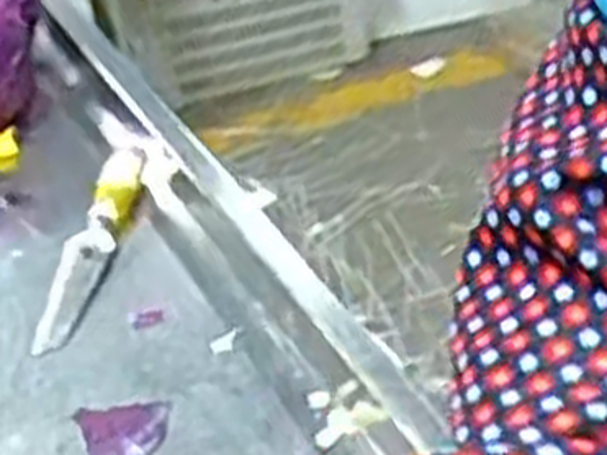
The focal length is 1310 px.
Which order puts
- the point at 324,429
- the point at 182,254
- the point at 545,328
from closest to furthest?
the point at 545,328, the point at 324,429, the point at 182,254

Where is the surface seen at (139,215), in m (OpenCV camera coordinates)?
(-0.108, -0.008, 0.871)

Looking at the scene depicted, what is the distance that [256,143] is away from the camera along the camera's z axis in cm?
271.2

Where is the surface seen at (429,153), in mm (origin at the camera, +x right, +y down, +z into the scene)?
(254, -150, 2626)

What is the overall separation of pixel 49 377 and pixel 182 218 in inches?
7.03

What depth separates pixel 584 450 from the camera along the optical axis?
11.89 inches

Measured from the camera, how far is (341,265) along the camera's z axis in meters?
2.349

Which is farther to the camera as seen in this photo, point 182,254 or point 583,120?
point 182,254

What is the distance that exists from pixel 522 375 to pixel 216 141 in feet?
7.874

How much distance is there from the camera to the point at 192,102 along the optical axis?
279.6 centimetres

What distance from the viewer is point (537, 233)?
0.345 metres

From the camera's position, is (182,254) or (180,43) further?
(180,43)

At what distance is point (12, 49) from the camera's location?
3.256 ft

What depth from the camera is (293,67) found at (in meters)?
2.958

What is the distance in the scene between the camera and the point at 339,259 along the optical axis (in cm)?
235.7

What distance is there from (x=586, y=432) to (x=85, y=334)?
501 millimetres

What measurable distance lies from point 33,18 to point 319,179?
1.534 m

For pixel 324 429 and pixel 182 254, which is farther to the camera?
pixel 182 254

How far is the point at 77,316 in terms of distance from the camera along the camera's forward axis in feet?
2.564

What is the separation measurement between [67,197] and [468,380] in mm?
663

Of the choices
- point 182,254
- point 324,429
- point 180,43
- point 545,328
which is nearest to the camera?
point 545,328

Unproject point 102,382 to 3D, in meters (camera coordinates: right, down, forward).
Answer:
(-0.111, 0.085, 0.731)

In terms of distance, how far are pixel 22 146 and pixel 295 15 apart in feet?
6.518
